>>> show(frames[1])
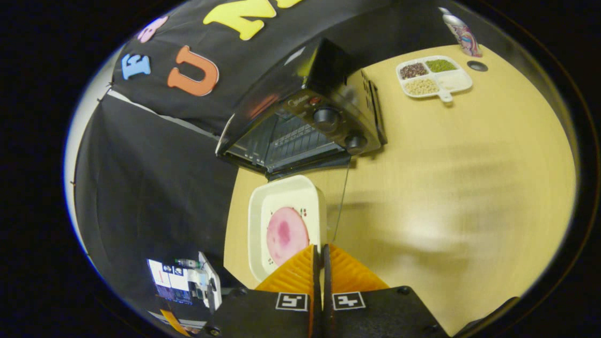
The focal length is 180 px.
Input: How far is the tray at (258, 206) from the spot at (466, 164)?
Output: About 303 mm, straight-line.
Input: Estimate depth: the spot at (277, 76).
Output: The depth is 276 mm.
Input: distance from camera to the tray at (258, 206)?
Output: I'd estimate 224 mm.
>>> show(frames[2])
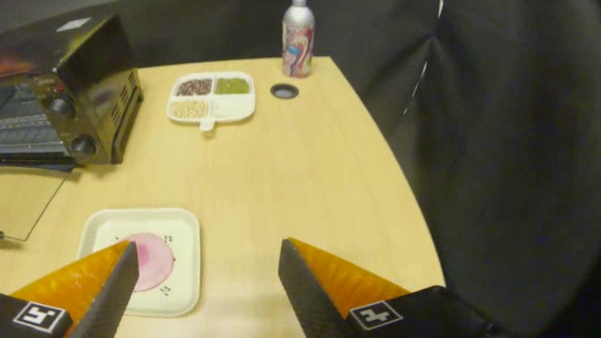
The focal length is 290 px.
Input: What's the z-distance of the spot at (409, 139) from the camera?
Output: That's 950 mm.
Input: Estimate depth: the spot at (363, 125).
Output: About 477 mm from the camera.
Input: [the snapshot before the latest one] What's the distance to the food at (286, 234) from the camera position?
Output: About 169 mm from the camera.
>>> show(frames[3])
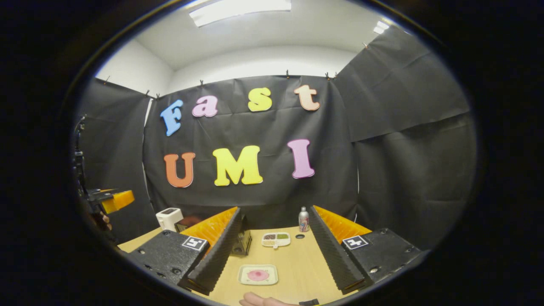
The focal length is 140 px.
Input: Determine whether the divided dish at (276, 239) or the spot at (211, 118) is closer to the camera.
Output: the divided dish at (276, 239)
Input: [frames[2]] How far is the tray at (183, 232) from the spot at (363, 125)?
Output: Estimated: 339 mm.
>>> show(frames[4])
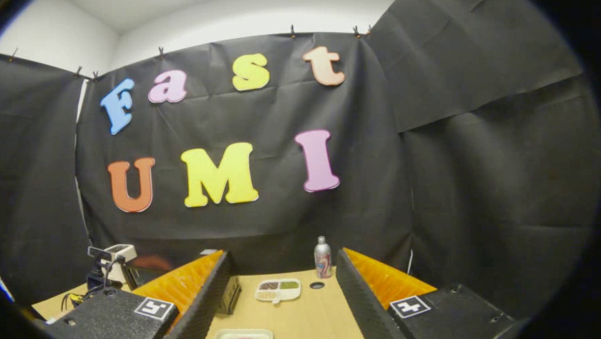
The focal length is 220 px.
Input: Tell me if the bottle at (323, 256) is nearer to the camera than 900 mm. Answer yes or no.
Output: yes
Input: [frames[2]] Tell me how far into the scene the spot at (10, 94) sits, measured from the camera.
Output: The depth is 344 mm.
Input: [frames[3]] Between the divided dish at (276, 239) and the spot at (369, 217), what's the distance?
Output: About 661 mm apart.
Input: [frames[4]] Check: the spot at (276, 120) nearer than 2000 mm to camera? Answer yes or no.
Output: yes
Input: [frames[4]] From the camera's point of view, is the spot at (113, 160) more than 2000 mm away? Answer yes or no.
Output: no
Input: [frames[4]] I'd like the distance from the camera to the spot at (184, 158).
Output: Close to 902 mm.
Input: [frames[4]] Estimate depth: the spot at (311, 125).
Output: Around 956 mm.
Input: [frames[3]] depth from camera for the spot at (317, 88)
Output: It's 981 mm away.
